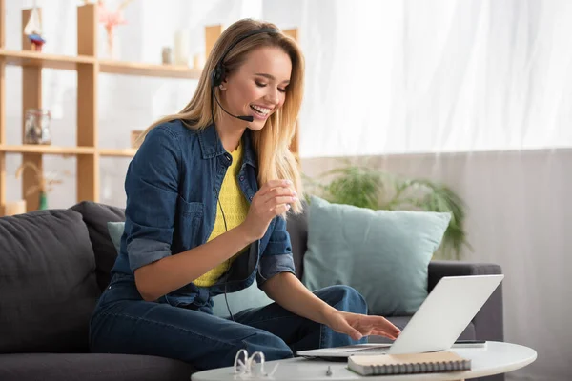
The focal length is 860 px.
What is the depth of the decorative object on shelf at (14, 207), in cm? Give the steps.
Edges: (3, 209), (25, 206)
Actual size ≈ 10.7 cm
Size in the image = √((25 - 3)² + (209 - 206)²) = 22 px
Depth = focal length × actual size / size in the image = 860 × 10.7 / 22 = 418.3 cm
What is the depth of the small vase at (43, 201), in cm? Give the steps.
Edges: (44, 191), (42, 209)
Actual size ≈ 9.2 cm
Size in the image = √((44 - 42)² + (209 - 191)²) = 18 px
Depth = focal length × actual size / size in the image = 860 × 9.2 / 18 = 439.6 cm
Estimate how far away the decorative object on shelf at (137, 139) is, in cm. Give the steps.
Edges: (136, 130), (136, 148)
Actual size ≈ 10.0 cm
Size in the image = 148 - 130 = 18 px
Depth = focal length × actual size / size in the image = 860 × 10.0 / 18 = 477.8 cm
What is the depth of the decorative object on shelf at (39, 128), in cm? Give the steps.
Edges: (37, 108), (37, 144)
Actual size ≈ 17.2 cm
Size in the image = 144 - 108 = 36 px
Depth = focal length × actual size / size in the image = 860 × 17.2 / 36 = 410.9 cm
